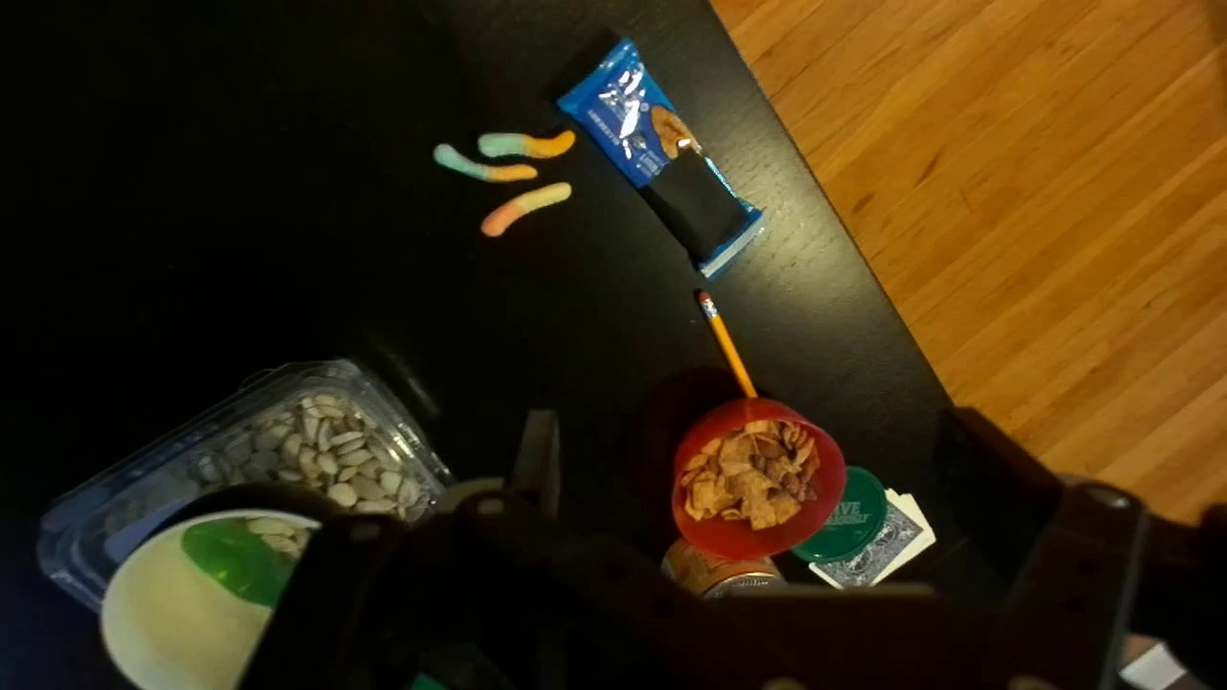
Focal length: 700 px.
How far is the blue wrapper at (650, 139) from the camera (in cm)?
41.0
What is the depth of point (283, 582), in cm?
34.5
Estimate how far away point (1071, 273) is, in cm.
145.3
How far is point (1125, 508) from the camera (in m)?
0.112
